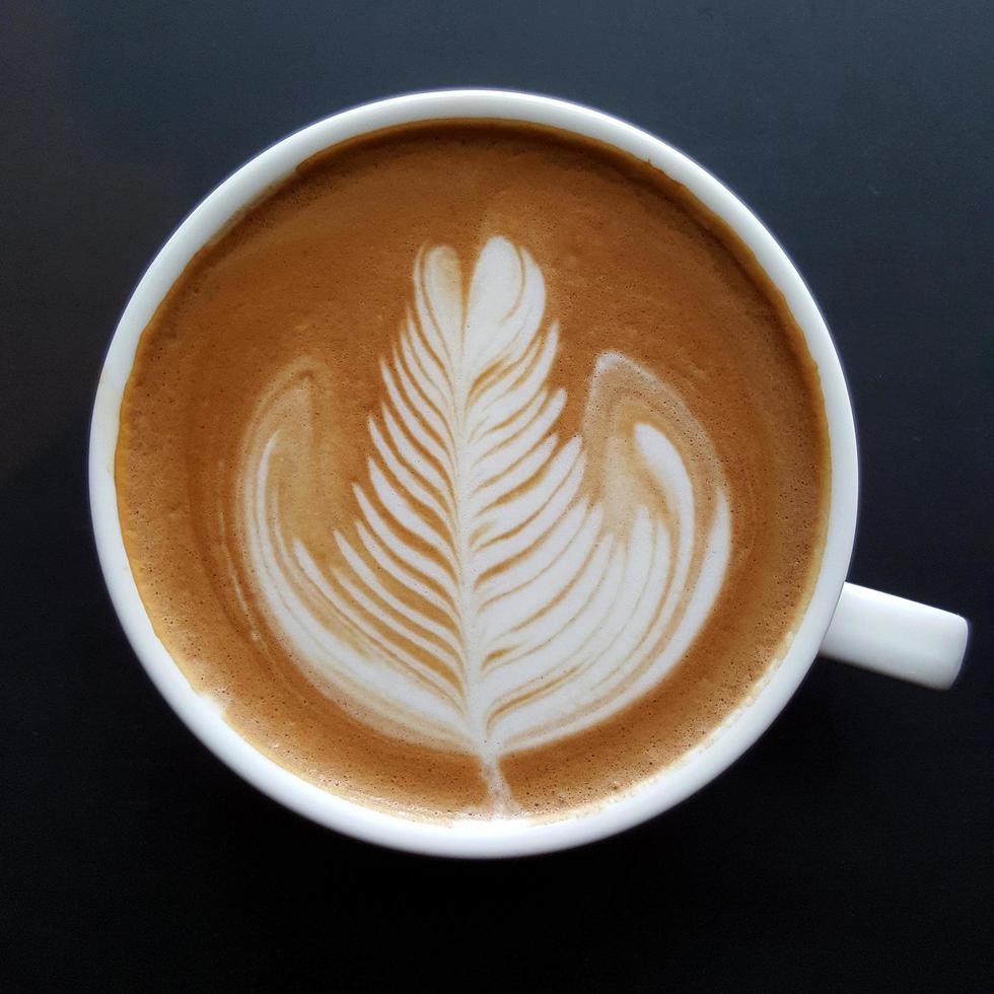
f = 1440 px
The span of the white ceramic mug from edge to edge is 10.0 centimeters.
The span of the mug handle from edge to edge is 1.1 centimeters.
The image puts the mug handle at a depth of 19.8 centimeters.
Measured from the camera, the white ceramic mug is 19.3 centimeters away.
